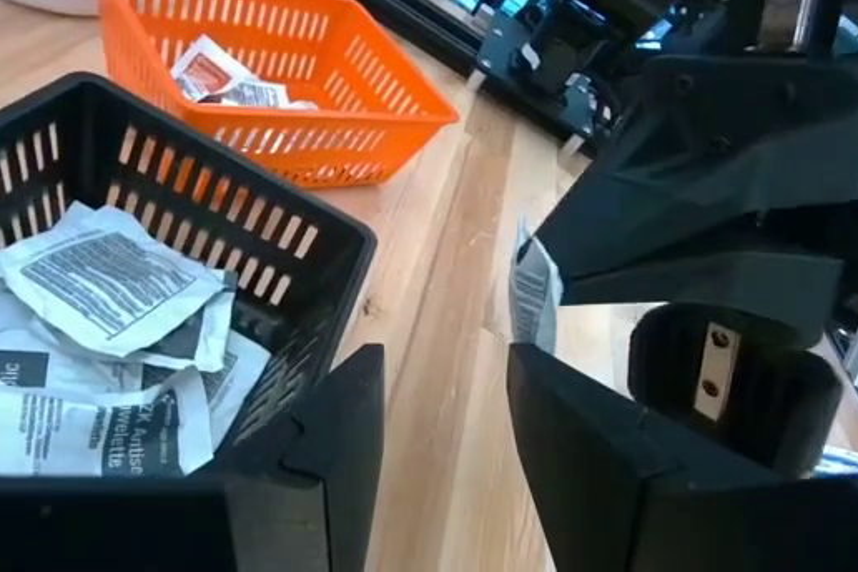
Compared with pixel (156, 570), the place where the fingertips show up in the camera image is higher.
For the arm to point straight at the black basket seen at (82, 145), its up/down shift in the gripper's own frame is 1.4 in up.
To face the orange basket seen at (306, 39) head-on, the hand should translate 2.7 in left and 3.2 in up.
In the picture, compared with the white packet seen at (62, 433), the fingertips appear higher.
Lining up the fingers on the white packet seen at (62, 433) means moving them 3.8 in left and 1.1 in down.
